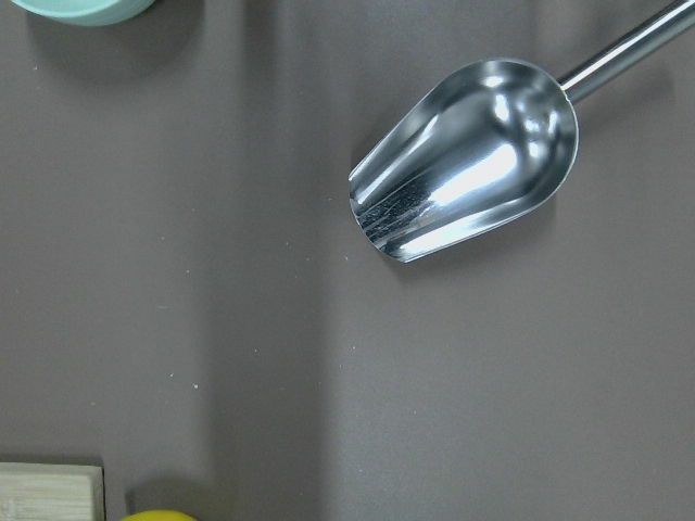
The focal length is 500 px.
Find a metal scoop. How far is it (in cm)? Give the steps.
Pixel: (481, 152)
Edge pixels: (500, 60), (561, 182)
Size in pixels = sqrt((561 - 500)^2 + (182 - 60)^2) = 136 px
True size: about 8.2 cm
Depth = focal length * true size / size in pixels = 500 * 8.2 / 136 = 30.1 cm
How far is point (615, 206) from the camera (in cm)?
33.2
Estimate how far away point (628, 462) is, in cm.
33.4
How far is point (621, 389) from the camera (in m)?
0.33
